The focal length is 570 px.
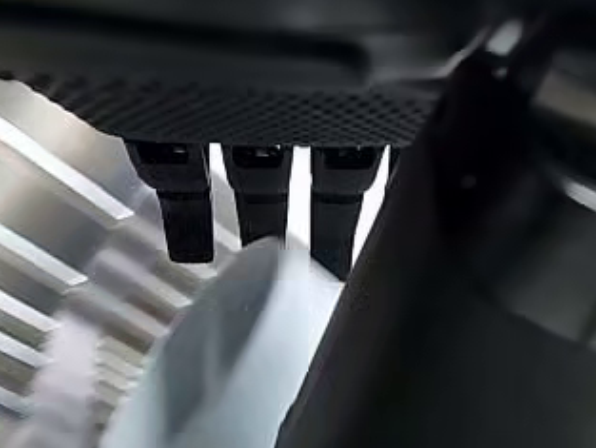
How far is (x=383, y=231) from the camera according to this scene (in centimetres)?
5.4

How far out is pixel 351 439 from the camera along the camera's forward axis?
53mm

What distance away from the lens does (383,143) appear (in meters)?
0.09

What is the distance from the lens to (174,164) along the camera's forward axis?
139 mm

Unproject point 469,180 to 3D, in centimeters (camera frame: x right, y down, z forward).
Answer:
(1.4, -0.3, 4.8)

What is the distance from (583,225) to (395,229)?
0.02m

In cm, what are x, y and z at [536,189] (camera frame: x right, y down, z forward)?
(1.9, -0.3, 4.5)

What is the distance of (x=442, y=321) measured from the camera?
4.8cm

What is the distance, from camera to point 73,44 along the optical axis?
5.4 centimetres

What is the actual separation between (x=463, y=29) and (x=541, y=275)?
2.1cm

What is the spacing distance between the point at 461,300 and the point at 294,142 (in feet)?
0.15

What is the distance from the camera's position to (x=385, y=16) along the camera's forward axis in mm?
49

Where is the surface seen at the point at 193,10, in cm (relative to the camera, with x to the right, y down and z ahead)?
(-0.8, -1.7, 4.9)

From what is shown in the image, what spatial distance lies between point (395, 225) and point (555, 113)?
0.051ft

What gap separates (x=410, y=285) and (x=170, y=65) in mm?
30

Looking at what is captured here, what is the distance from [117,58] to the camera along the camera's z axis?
0.180 feet

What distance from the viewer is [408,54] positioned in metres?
0.05
